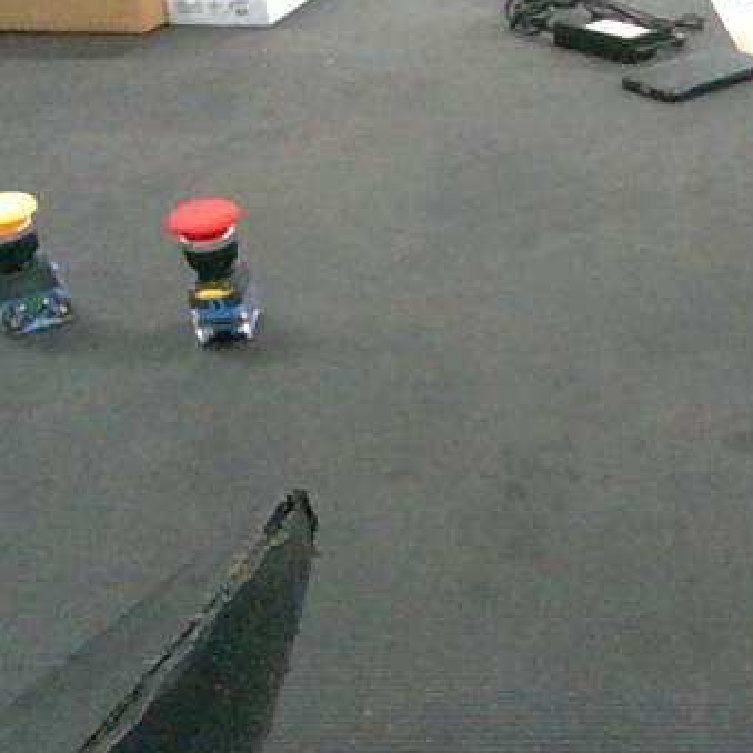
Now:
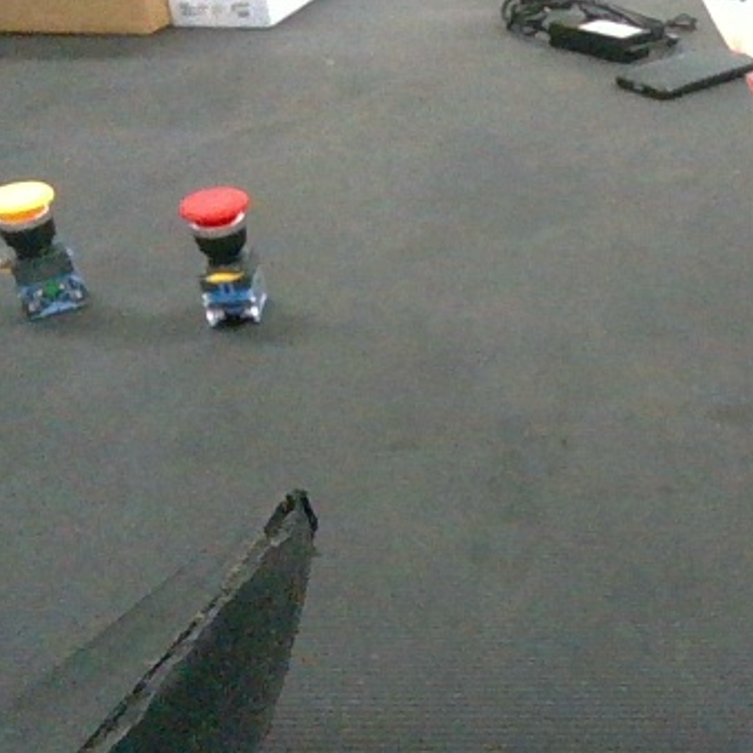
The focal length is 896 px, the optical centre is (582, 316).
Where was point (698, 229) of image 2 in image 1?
[708, 240]
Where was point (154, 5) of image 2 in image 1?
[150, 3]
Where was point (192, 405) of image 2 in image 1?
[179, 429]
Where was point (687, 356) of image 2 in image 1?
[698, 377]
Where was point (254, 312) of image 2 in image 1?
[246, 328]
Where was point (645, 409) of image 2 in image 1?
[655, 435]
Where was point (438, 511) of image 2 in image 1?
[437, 548]
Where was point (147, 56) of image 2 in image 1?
[142, 56]
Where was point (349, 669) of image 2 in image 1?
[341, 724]
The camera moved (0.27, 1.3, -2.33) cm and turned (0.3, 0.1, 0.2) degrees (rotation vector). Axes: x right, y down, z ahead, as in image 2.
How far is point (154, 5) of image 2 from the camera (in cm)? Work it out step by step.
Match in image 1: (150, 3)
Lens distortion: small
Without the rotation = (150, 3) rotated by (-0.3, -0.1, -0.2) degrees = (148, 10)
Disparity in x = 148 − 154 = -6 px, too small to triangulate
Depth ≈ 116.3 cm
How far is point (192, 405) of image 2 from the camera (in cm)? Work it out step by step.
Match in image 1: (179, 429)
Lens distortion: small
Without the rotation = (179, 429) rotated by (-0.3, -0.1, -0.2) degrees = (177, 435)
Disparity in y = 435 − 405 = 30 px
Pixels from centre = 435 − 316 = 119 px
Depth = (focal length × move down − pixels from centre × move ahead) ÷ disparity = (896 × 1.3 − 119 × (-2.33)) ÷ 30 = (1164.8 − (-277.27)) ÷ 30 = 1442.07 ÷ 30 = 48.1 cm
